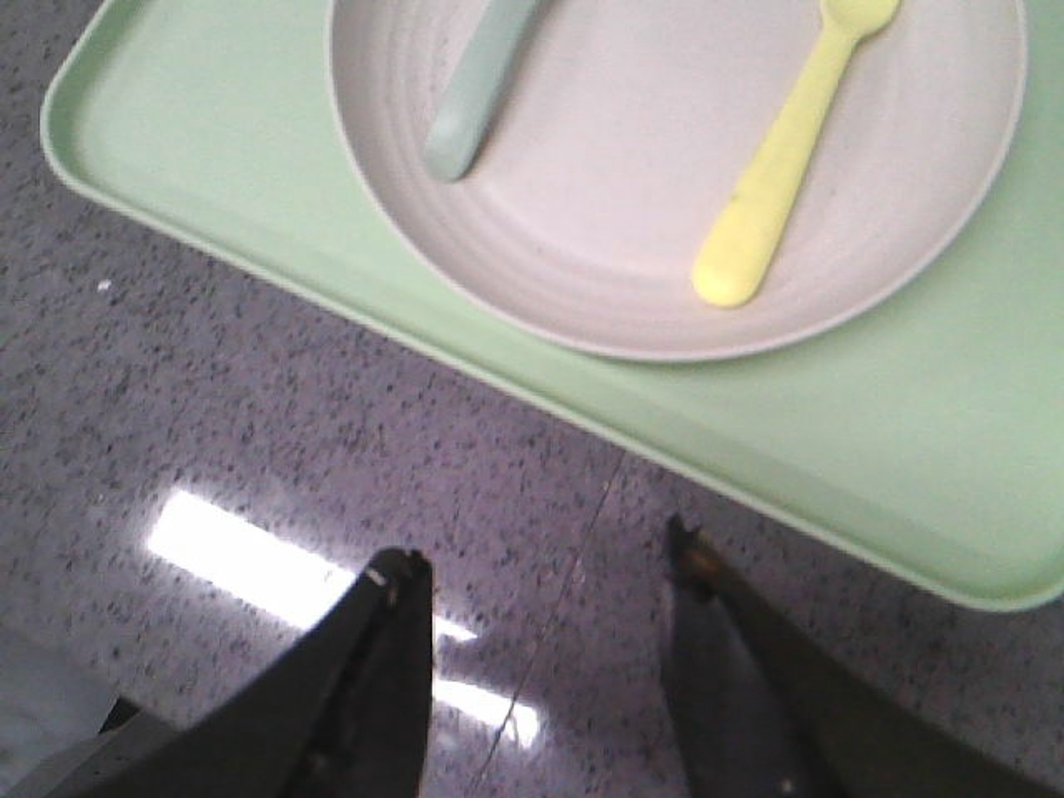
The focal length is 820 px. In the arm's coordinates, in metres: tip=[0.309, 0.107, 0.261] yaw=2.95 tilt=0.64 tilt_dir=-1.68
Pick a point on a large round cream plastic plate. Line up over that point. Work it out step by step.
Large round cream plastic plate: pixel (640, 107)
Spot straight below the gripper: (575, 610)
Gap right in the picture ≈ 0.030 m
Gap up in the picture ≈ 0.172 m
Picture right, in the arm's axes = (cos(yaw), sin(yaw)) = (cos(2.95), sin(2.95)) = (-0.982, 0.190)
Picture up, in the arm's axes = (-sin(yaw), cos(yaw)) = (-0.190, -0.982)
Move = gap right * picture right + gap up * picture up = 0.030 * (-0.982, 0.190) + 0.172 * (-0.190, -0.982) = (-0.062, -0.163) m
Goal = tip + move = (0.309, 0.107) + (-0.062, -0.163) = (0.247, -0.056) m
Length of the move = sqrt((-0.062)^2 + (-0.163)^2) = 0.174 m
Lined up before moving (within 0.02 m)? 0.174 >= 0.02, so no
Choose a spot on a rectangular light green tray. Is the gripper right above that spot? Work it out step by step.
Rectangular light green tray: pixel (900, 436)
Spot straight below the gripper: (575, 610)
Gap right in the picture ≈ 0.105 m
Gap up in the picture ≈ 0.051 m
Picture right, in the arm's axes = (cos(yaw), sin(yaw)) = (cos(2.95), sin(2.95)) = (-0.982, 0.190)
Picture up, in the arm's axes = (-sin(yaw), cos(yaw)) = (-0.190, -0.982)
Move = gap right * picture right + gap up * picture up = 0.105 * (-0.982, 0.190) + 0.051 * (-0.190, -0.982) = (-0.113, -0.030) m
Goal = tip + move = (0.309, 0.107) + (-0.113, -0.030) = (0.196, 0.077) m
Length of the move = sqrt((-0.113)^2 + (-0.030)^2) = 0.117 m
Lined up (within 0.02 m)? 0.117 >= 0.02, so no
